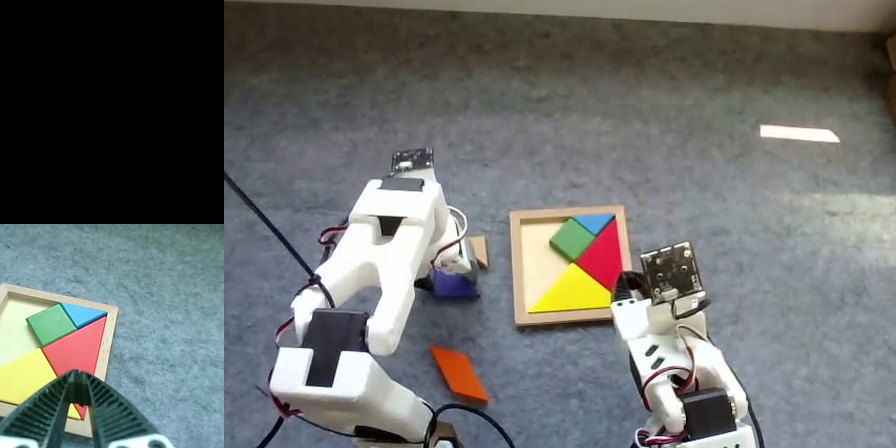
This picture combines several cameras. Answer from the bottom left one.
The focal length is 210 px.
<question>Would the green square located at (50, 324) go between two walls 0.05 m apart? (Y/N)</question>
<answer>Y</answer>
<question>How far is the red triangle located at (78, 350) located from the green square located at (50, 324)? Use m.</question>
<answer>0.04</answer>
